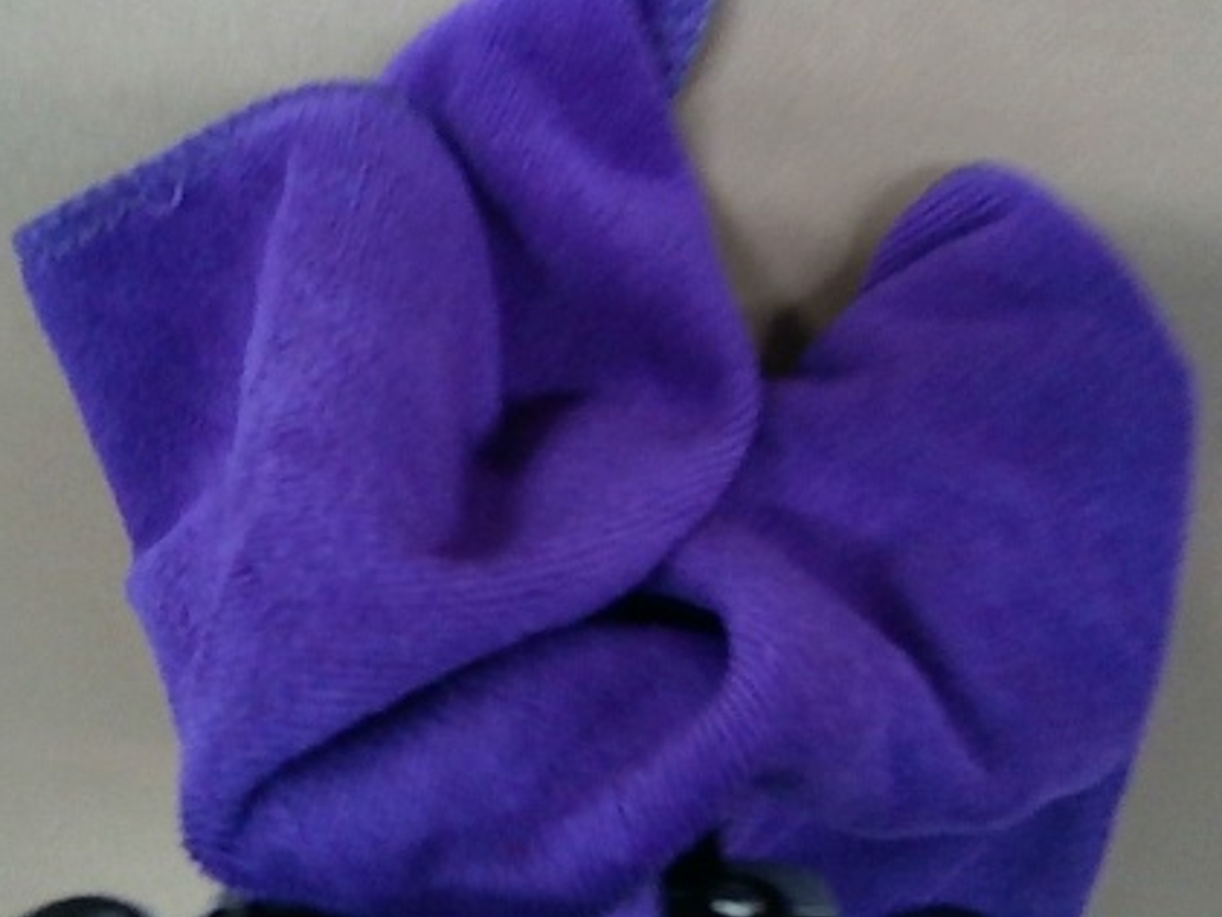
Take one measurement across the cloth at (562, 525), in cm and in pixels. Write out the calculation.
Actual size ~ 13.8 cm
Edge pixels: (152, 643), (1176, 349)
Size in pixels = sqrt((1176 - 152)**2 + (643 - 349)**2) = 1065 px
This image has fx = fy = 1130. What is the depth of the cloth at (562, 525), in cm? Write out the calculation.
Depth = focal length * actual size / size in pixels = 1130 * 13.8 / 1065 = 14.6 cm
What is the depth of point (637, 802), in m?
0.114
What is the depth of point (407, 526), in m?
0.124
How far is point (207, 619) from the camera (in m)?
0.123
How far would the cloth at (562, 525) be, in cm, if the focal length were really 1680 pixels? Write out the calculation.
Depth = focal length * actual size / size in pixels = 1680 * 13.8 / 1065 = 21.8 cm
